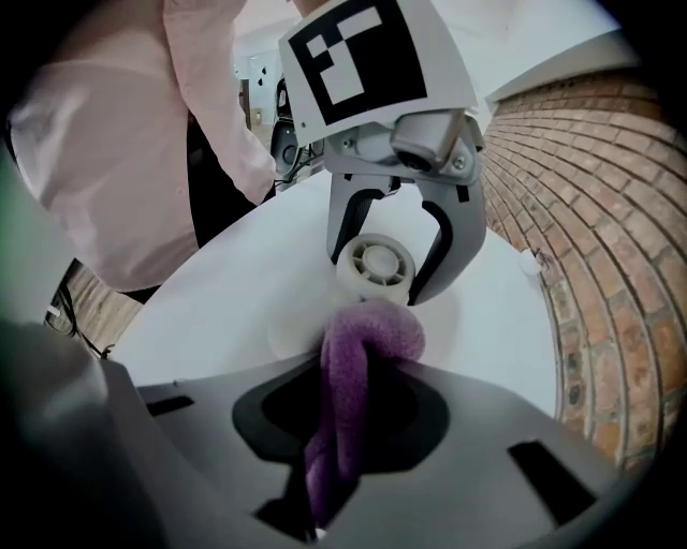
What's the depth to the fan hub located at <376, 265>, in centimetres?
The depth is 13.9 centimetres.
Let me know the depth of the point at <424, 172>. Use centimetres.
7.7 centimetres.
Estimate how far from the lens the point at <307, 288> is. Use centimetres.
Estimated at 15.5 centimetres.
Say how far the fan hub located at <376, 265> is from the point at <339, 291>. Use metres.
roughly 0.046 metres
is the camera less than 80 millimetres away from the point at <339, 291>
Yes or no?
no
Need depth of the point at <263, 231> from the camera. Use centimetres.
Looks like 18.7 centimetres.
